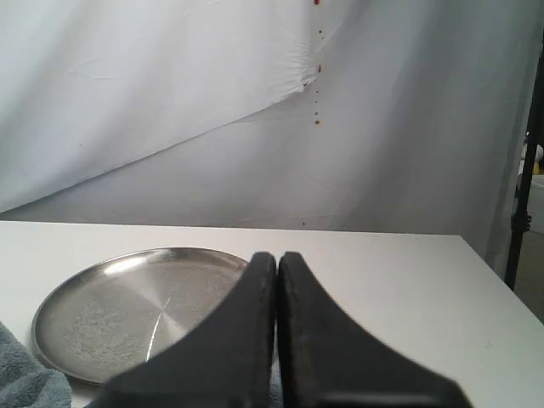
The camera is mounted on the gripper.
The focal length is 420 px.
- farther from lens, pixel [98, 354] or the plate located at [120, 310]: the plate located at [120, 310]
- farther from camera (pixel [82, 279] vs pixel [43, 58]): pixel [43, 58]
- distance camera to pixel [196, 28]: 867mm
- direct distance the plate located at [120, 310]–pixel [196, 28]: 604mm
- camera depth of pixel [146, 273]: 566mm
